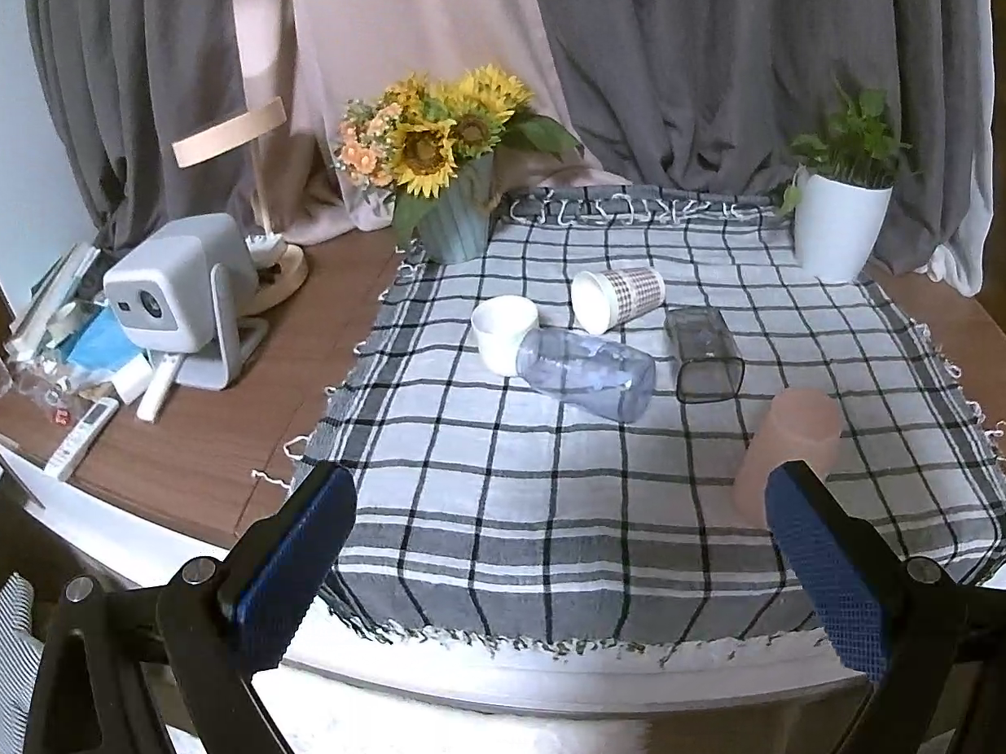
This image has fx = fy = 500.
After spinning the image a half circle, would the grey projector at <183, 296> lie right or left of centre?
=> Right
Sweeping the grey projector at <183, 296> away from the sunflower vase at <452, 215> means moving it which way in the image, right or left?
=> Left
